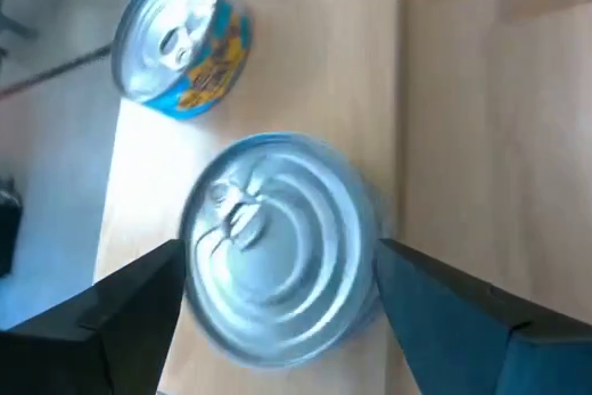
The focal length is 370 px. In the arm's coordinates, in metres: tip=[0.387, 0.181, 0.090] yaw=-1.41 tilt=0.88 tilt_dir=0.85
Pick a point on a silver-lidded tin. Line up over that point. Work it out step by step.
Silver-lidded tin: pixel (277, 265)
Spot straight below the gripper: (317, 263)
Gap right in the image ~ -0.015 m
Gap up in the image ~ 0.000 m
Image right, in the arm's axes = (cos(yaw), sin(yaw)) = (cos(-1.41), sin(-1.41)) = (0.160, -0.987)
Image up, in the arm's axes = (-sin(yaw), cos(yaw)) = (0.987, 0.160)
Move = gap right * image right + gap up * image up = -0.015 * (0.160, -0.987) + 0.000 * (0.987, 0.160) = (-0.002, 0.015) m
Target = tip + move = (0.387, 0.181) + (-0.002, 0.015) = (0.385, 0.196) m
Distance to move = sqrt((-0.002)**2 + 0.015**2) = 0.015 m
Lined up before the move (within 0.02 m)? 0.015 < 0.02, so yes
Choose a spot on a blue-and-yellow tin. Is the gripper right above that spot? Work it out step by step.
Blue-and-yellow tin: pixel (182, 36)
Spot straight below the gripper: (317, 263)
Gap right in the image ~ -0.064 m
Gap up in the image ~ 0.118 m
Image right, in the arm's axes = (cos(yaw), sin(yaw)) = (cos(-1.41), sin(-1.41)) = (0.160, -0.987)
Image up, in the arm's axes = (-sin(yaw), cos(yaw)) = (0.987, 0.160)
Move = gap right * image right + gap up * image up = -0.064 * (0.160, -0.987) + 0.118 * (0.987, 0.160) = (0.106, 0.082) m
Target = tip + move = (0.387, 0.181) + (0.106, 0.082) = (0.493, 0.263) m
Distance to move = sqrt(0.106**2 + 0.082**2) = 0.134 m
Lined up (within 0.02 m)? 0.134 >= 0.02, so no
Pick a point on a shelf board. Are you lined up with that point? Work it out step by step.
Shelf board: pixel (453, 122)
Spot straight below the gripper: (317, 263)
Gap right in the image ~ 0.040 m
Gap up in the image ~ 0.070 m
Image right, in the arm's axes = (cos(yaw), sin(yaw)) = (cos(-1.41), sin(-1.41)) = (0.160, -0.987)
Image up, in the arm's axes = (-sin(yaw), cos(yaw)) = (0.987, 0.160)
Move = gap right * image right + gap up * image up = 0.040 * (0.160, -0.987) + 0.070 * (0.987, 0.160) = (0.075, -0.028) m
Target = tip + move = (0.387, 0.181) + (0.075, -0.028) = (0.462, 0.153) m
Distance to move = sqrt(0.075**2 + (-0.028)**2) = 0.080 m
Lined up (within 0.02 m)? 0.080 >= 0.02, so no
